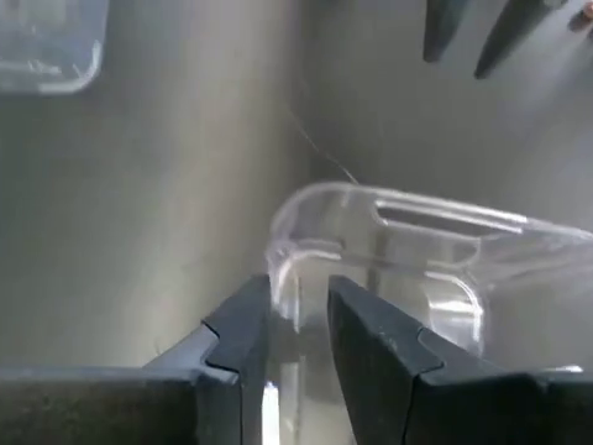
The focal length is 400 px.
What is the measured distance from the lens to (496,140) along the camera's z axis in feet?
1.067

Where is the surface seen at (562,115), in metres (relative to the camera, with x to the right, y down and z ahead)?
(0.212, -0.086, 0.337)

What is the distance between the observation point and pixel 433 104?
0.326m

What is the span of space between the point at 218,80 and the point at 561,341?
0.314 meters

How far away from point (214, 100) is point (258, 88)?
3.6cm

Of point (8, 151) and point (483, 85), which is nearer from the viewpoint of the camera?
point (8, 151)

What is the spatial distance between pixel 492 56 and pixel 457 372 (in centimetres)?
16.4

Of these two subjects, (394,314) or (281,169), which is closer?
(394,314)

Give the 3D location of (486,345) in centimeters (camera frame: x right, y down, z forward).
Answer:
(13.0, 8.5, 28.6)

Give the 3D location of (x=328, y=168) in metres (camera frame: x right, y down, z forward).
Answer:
(0.023, -0.040, 0.303)

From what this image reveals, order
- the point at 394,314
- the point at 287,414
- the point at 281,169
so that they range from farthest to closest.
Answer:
the point at 281,169 > the point at 287,414 > the point at 394,314

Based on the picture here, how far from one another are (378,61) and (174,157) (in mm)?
181

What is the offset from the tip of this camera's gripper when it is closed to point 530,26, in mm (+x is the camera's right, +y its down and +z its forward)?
(94, -100, 61)

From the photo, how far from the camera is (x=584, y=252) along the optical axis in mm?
312

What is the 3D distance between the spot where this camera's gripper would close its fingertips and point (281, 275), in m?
0.170

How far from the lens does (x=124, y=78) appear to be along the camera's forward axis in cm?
30.1

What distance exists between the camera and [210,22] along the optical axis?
1.053 feet

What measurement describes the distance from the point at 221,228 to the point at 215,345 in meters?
0.222

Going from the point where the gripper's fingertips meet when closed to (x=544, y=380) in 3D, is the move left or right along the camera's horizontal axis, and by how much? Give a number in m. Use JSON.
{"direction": "right", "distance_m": 0.021}

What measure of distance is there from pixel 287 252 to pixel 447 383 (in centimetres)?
23.0

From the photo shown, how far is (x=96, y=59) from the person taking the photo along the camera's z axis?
0.301 meters

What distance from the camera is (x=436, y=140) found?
12.57 inches

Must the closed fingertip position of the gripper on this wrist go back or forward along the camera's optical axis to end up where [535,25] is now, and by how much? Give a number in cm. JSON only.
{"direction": "forward", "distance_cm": 6.2}

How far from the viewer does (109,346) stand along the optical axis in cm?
25.6

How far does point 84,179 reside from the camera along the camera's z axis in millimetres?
279

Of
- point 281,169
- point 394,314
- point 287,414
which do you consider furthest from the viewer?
point 281,169

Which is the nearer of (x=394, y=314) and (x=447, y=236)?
(x=394, y=314)
